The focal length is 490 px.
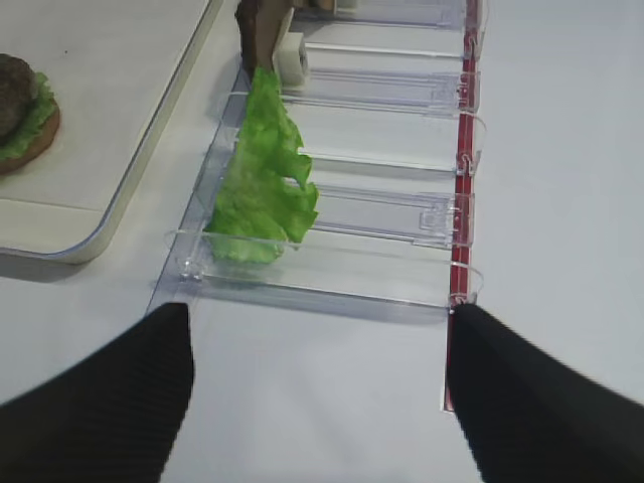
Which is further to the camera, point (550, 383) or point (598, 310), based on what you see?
point (598, 310)

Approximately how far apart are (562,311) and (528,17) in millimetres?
270

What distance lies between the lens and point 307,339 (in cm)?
29.0

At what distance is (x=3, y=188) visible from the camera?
0.360 m

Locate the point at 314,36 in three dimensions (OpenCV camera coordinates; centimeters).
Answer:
(-0.9, -16.6, 43.2)

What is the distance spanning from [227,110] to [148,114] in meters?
0.063

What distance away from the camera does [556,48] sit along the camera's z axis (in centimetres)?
40.4

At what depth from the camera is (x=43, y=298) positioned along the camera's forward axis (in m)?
0.314

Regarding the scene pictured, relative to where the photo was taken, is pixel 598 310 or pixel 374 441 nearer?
pixel 374 441

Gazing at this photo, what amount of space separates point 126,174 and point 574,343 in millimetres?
298

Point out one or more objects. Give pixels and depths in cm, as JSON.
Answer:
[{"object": "red strip", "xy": [464, 152], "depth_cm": 35.5}, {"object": "lettuce", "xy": [260, 181], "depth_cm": 27.4}]

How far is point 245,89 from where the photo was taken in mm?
403

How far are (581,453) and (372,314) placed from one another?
0.761ft

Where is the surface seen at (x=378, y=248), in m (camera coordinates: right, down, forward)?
(0.035, 0.014, 0.318)

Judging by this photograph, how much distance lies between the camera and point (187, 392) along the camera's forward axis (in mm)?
118

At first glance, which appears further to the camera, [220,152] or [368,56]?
[368,56]

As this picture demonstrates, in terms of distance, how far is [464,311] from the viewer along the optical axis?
4.44 inches

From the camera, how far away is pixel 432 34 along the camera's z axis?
1.386ft
